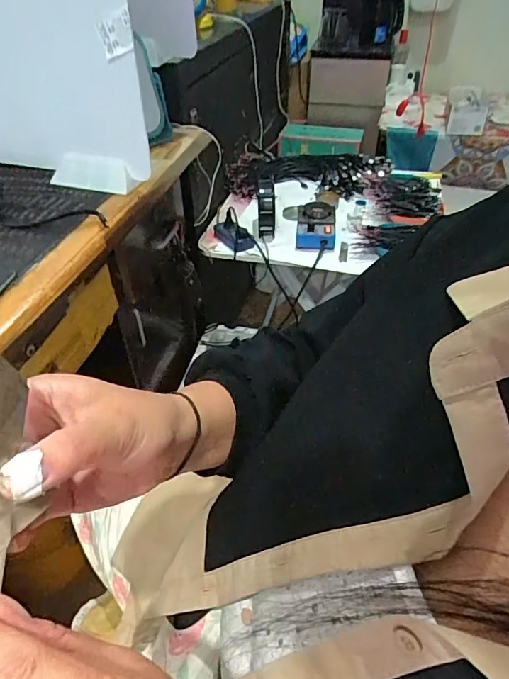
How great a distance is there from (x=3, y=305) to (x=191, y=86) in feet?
2.669

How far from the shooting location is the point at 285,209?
122.2 cm

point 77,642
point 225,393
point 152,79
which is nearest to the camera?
point 77,642

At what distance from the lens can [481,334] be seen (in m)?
0.197

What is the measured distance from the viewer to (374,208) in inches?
44.54

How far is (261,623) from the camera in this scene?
0.851 feet

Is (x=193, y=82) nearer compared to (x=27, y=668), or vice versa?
(x=27, y=668)

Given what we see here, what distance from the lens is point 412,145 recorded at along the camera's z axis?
5.184 ft

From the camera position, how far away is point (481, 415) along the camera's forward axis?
0.634 ft

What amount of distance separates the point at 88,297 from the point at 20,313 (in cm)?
20.5

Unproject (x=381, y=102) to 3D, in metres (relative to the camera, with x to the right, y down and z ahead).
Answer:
(0.534, -1.000, 1.907)

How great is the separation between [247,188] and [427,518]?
1.192 meters

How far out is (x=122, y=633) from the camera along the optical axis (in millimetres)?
455

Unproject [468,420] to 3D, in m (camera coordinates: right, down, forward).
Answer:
(0.092, 0.035, 0.195)

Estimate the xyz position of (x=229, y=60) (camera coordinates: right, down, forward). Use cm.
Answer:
(-6.3, -69.6, 112.8)

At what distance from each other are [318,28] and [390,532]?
7.200 feet

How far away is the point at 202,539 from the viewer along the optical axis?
346 millimetres

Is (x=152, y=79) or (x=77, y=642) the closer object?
(x=77, y=642)

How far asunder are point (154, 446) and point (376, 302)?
19.3cm

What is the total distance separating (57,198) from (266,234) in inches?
21.28

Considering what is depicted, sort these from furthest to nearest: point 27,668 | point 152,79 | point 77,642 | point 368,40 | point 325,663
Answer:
point 368,40 → point 152,79 → point 325,663 → point 77,642 → point 27,668

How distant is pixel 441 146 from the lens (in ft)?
5.231

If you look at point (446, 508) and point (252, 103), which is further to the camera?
point (252, 103)
